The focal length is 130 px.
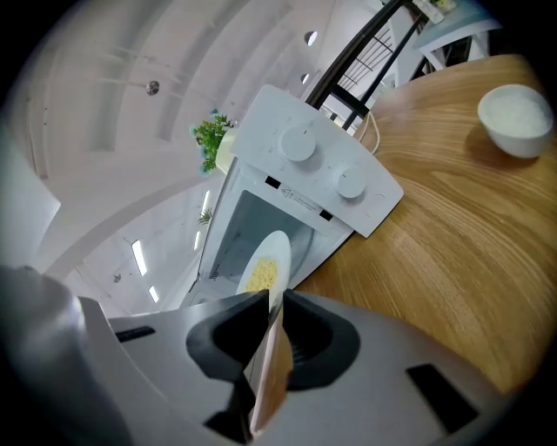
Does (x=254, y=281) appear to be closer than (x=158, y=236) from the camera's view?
Yes

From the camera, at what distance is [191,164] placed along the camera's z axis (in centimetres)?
210.8

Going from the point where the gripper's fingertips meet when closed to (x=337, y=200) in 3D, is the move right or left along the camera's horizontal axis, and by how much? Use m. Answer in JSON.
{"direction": "right", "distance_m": 0.086}

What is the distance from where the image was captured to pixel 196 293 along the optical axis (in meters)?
0.283

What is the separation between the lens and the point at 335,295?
0.681 ft

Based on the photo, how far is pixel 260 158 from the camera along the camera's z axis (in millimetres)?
147

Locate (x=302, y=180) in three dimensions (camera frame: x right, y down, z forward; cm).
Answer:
(3.0, -5.6, 15.6)

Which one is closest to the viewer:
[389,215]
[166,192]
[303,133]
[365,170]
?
[303,133]

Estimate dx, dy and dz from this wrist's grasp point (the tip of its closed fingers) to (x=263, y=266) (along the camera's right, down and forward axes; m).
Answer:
(-0.010, -0.004, 0.044)

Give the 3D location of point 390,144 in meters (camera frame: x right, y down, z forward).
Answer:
(0.265, -0.193, 0.223)

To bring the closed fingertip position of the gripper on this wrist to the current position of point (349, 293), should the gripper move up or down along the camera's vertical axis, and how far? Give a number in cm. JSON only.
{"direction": "down", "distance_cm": 5.7}

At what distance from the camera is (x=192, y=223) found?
3.956 metres

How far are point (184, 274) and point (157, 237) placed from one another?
1.984 metres

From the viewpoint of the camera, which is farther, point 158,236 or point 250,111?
point 158,236

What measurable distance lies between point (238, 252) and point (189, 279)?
4.926 m

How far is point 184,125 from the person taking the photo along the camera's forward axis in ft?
7.434

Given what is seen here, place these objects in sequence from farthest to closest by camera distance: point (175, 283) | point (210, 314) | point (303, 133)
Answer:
point (175, 283) > point (303, 133) > point (210, 314)

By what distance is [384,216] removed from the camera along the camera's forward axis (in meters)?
0.169

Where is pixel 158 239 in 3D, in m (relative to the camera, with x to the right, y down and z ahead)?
(-3.134, 0.350, 2.746)

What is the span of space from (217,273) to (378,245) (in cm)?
39.2

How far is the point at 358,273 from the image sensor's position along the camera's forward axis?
18.8 cm

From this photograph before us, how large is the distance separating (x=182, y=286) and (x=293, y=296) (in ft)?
17.319

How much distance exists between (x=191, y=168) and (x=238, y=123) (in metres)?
2.845

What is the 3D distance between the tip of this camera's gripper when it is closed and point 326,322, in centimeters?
5.8

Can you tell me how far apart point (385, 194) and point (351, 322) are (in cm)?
17.8

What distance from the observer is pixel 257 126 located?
128 millimetres

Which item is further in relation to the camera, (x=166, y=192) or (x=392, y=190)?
(x=166, y=192)
